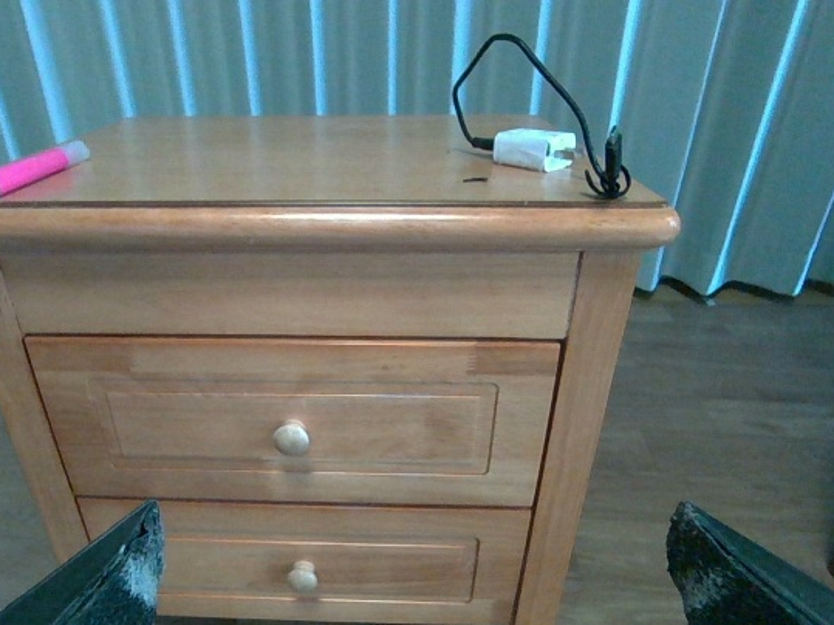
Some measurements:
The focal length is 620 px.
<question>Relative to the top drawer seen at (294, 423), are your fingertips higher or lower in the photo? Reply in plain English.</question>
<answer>In the photo, the fingertips appear lower than the top drawer seen at (294, 423).</answer>
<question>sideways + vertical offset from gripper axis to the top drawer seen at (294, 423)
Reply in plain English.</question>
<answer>To center the top drawer seen at (294, 423) on the tool axis, the gripper moves 52 millimeters to the left and 183 millimeters down.</answer>
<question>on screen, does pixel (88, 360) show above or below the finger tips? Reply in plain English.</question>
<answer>In the picture, pixel (88, 360) is above the finger tips.</answer>
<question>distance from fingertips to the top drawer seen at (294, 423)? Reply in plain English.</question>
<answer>Around 353 millimeters to the top drawer seen at (294, 423).</answer>
